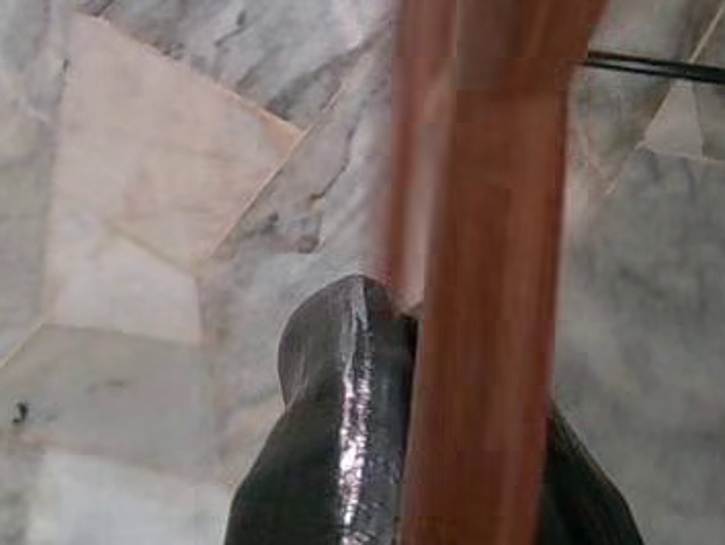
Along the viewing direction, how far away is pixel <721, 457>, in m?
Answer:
0.758m
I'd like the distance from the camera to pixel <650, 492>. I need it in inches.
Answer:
29.4in
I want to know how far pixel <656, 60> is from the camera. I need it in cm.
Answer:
90.6cm
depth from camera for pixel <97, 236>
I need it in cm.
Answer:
84.9cm
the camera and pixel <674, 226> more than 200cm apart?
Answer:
no
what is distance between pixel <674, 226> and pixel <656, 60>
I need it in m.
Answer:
0.192m
